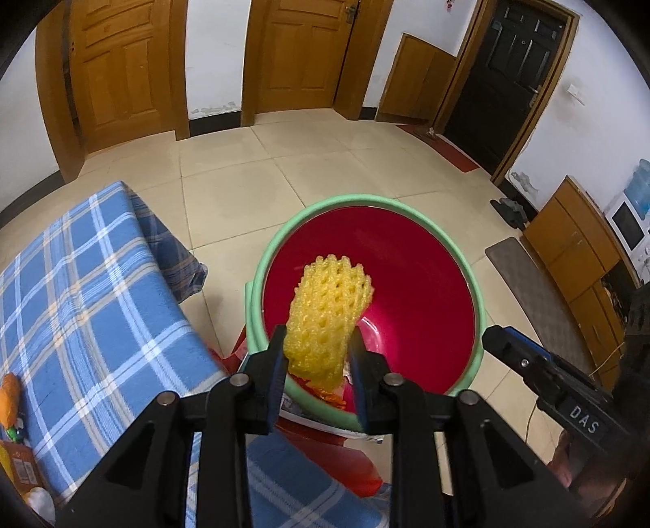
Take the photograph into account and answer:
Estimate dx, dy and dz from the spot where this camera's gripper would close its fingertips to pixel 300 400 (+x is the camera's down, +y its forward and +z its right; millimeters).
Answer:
(67, 44, -16)

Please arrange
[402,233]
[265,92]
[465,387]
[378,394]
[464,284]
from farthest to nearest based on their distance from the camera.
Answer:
[265,92] → [402,233] → [464,284] → [465,387] → [378,394]

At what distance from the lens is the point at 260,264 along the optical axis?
0.239 meters

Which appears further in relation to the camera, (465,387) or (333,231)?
(333,231)

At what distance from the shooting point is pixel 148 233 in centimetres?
32.0

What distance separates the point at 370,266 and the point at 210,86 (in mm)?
1508

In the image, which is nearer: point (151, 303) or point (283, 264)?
point (151, 303)

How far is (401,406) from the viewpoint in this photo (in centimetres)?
6.3

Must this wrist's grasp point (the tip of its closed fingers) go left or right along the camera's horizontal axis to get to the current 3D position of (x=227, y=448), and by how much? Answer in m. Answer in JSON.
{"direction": "left", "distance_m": 0.023}

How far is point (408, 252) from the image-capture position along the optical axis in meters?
0.323

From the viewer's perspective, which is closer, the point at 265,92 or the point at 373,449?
the point at 373,449

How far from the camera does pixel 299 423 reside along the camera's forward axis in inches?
14.24

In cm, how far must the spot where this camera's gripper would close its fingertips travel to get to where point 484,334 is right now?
11.1

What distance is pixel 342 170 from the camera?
4.255ft

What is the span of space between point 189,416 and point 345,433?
382 millimetres

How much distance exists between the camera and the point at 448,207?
1301 mm

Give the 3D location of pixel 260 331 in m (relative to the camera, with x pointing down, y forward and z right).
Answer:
(0.053, 0.204, -0.052)

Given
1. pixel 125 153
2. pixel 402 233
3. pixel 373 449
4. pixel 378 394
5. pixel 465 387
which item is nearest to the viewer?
pixel 378 394

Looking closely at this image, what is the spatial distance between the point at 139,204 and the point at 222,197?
78.8 cm

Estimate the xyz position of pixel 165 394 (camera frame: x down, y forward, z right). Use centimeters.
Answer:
(4.2, 6.3, -5.2)

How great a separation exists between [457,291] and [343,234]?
16.0 cm

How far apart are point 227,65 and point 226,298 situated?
1.347 meters

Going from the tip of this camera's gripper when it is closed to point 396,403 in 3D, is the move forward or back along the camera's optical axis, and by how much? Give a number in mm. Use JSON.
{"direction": "back", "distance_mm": 64}

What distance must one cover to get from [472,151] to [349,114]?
128.1 centimetres

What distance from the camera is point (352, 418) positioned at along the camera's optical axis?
0.164 meters

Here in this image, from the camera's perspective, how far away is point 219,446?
1.87 inches

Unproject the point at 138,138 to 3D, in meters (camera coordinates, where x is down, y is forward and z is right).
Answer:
(-0.934, 1.251, -1.319)
